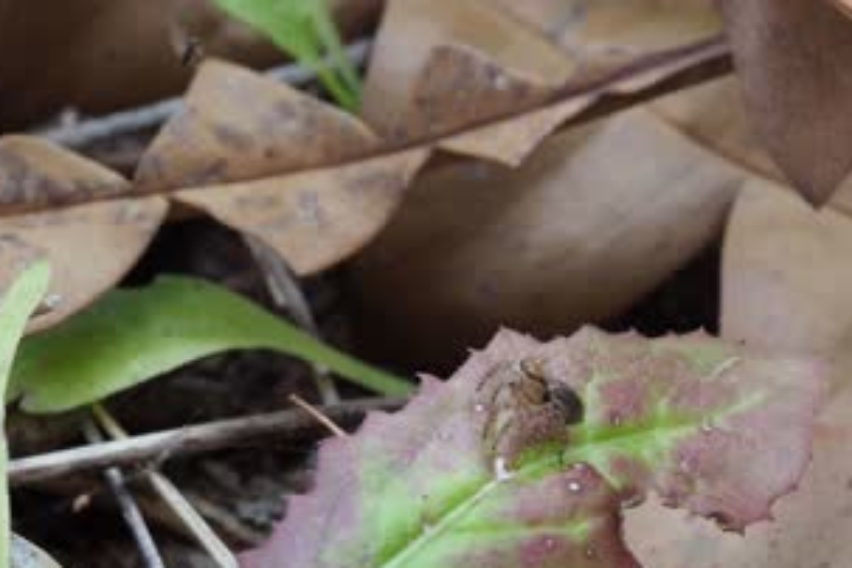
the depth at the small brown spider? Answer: 163mm
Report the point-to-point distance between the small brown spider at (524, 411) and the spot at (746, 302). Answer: 31mm
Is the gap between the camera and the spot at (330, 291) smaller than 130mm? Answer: no
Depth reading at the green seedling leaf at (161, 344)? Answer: 186mm
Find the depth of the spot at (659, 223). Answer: 198mm
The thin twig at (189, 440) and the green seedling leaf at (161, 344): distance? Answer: 7mm
